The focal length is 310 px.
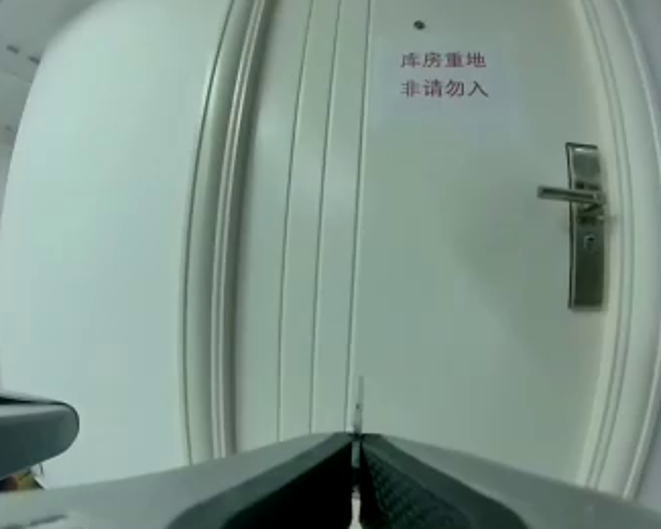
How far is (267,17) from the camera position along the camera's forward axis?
705 mm

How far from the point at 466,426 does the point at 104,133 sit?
1.265 meters

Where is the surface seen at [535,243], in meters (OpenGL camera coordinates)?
(0.382, 0.044, -0.500)

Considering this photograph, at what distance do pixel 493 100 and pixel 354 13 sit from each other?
41.0cm

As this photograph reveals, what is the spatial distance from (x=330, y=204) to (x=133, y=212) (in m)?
0.541

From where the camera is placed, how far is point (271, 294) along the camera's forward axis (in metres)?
0.651

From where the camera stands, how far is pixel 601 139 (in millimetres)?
466

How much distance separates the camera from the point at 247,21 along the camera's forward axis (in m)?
0.692

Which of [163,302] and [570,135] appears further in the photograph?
[163,302]

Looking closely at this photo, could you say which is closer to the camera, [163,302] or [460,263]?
[460,263]

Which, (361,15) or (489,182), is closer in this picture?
(489,182)

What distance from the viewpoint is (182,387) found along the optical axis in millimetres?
652

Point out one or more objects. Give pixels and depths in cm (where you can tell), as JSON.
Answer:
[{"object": "white door", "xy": [458, 289], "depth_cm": 53.8}, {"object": "key", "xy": [358, 412]}]

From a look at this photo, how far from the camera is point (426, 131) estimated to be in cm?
57.6

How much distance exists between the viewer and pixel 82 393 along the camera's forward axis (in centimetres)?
80.5

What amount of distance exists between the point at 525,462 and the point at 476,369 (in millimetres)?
231

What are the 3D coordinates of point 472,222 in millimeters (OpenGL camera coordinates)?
(267, 81, -539)

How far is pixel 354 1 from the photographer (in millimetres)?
646
